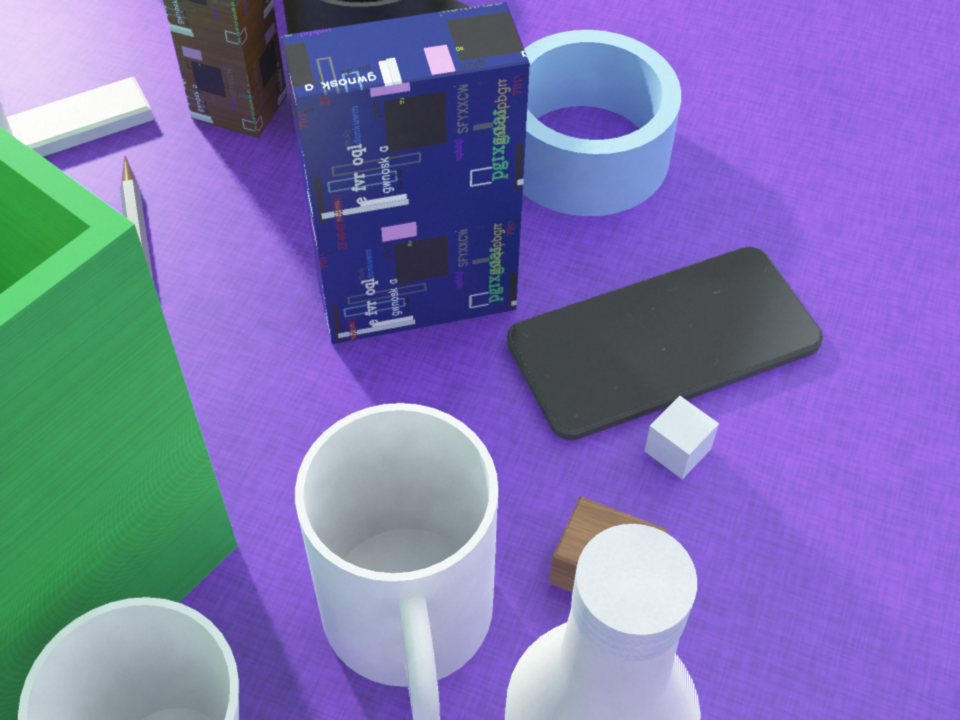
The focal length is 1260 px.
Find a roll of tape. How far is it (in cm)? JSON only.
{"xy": [610, 87], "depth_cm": 72.4}
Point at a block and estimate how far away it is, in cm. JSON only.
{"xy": [681, 437], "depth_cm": 58.3}
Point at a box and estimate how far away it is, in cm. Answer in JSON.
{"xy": [412, 166], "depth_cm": 54.9}
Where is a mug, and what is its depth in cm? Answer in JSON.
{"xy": [401, 521], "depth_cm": 56.9}
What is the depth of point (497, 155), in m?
0.56
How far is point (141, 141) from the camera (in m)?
0.72
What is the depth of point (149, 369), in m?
0.44
